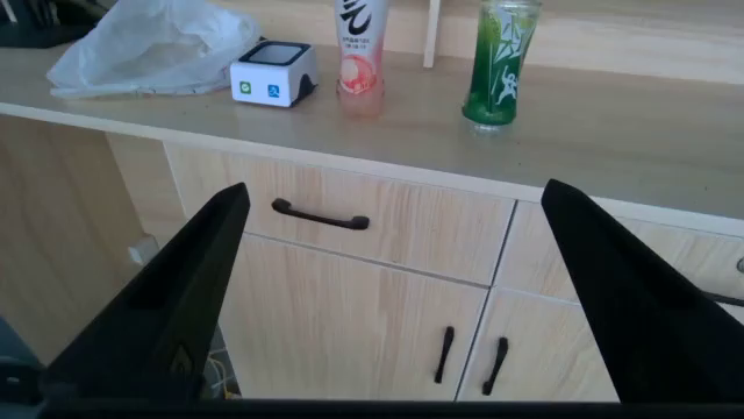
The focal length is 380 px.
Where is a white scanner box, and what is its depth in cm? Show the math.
Location: (274, 71)
Edge pixels: (230, 73), (316, 73)
Size in pixels = 316 − 230 = 86 px
Physical size ≈ 13.0 cm
Depth = focal length × physical size ÷ size in pixels = 380 × 13.0 ÷ 86 = 57.4 cm
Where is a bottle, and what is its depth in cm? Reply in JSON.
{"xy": [360, 38], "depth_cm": 45.7}
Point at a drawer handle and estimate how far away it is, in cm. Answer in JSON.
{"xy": [357, 225], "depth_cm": 47.4}
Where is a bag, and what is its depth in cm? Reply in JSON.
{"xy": [161, 47], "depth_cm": 76.8}
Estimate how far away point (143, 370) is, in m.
0.061
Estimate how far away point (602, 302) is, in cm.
9.3
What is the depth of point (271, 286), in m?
0.632
